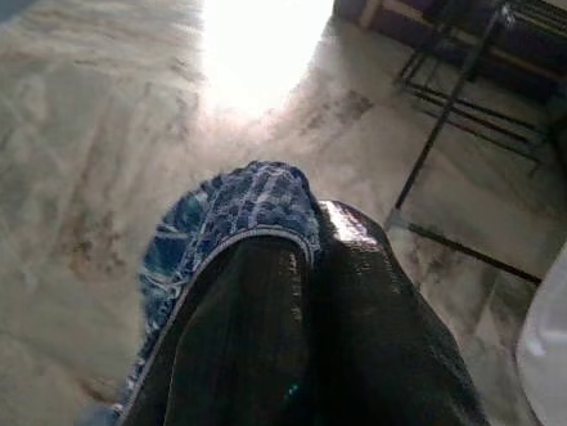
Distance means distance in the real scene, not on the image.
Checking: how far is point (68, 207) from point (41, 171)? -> 11.6 centimetres
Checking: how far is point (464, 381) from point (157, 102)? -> 140.5 centimetres
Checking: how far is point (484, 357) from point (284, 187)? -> 117.7 centimetres
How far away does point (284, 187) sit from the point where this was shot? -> 8.6 centimetres
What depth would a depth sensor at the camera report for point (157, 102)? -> 138.3 centimetres
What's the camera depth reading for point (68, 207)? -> 104.4 centimetres
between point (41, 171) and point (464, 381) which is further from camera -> Point (41, 171)
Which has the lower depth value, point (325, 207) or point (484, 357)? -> Point (325, 207)
